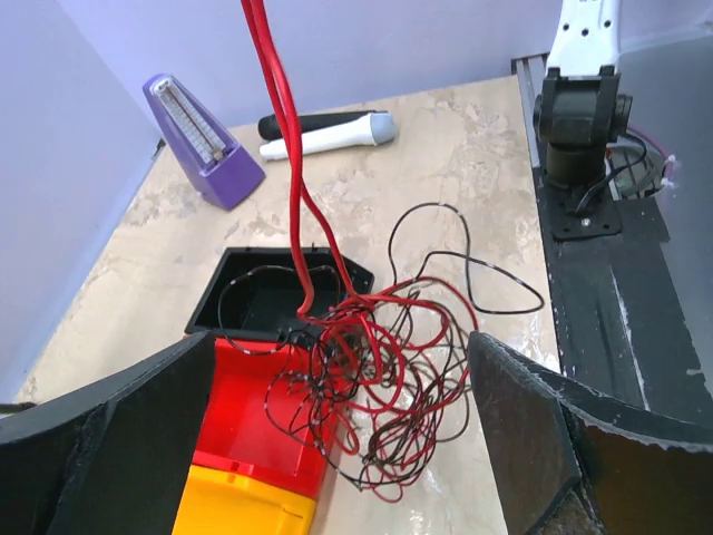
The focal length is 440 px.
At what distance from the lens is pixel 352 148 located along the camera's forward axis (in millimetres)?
710

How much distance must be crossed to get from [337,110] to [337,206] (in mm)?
268

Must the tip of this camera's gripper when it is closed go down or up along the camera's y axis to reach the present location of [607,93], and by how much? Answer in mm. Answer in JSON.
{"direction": "up", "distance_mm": 192}

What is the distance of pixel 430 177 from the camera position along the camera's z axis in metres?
0.619

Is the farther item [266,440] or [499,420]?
[266,440]

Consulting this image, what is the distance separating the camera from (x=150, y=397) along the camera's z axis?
0.101 metres

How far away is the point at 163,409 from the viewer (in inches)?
4.24

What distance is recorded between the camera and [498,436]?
11.6 cm

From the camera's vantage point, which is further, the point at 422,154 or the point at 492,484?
the point at 422,154

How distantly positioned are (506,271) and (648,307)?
5.56 inches

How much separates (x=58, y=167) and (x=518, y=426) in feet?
2.783

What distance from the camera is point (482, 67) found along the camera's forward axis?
28.79 inches

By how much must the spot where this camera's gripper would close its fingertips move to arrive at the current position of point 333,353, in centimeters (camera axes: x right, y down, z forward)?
(-2.0, 5.5, 26.8)

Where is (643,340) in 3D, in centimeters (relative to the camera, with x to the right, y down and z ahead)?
(25.9, 6.4, 39.8)

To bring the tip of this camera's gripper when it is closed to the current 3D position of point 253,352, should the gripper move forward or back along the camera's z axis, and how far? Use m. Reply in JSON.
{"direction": "forward", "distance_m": 0.284}

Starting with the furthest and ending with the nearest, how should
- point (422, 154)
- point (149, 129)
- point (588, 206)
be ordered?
point (149, 129)
point (422, 154)
point (588, 206)

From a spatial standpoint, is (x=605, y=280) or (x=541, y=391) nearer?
(x=541, y=391)

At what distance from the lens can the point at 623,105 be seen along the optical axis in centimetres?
41.6

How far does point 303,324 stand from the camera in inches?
20.75

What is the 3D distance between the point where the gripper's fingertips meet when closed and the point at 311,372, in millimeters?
285

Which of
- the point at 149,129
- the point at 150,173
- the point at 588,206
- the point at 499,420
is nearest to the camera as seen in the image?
the point at 499,420

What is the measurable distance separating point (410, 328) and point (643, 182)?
0.322 meters

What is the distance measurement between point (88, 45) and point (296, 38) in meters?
0.395

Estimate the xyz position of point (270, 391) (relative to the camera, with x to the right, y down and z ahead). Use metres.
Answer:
(-0.104, 0.135, 0.485)

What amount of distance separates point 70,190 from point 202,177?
0.261 meters

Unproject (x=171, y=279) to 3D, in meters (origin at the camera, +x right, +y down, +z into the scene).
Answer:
(-0.288, 0.012, 0.647)

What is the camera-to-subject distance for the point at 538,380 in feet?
0.320
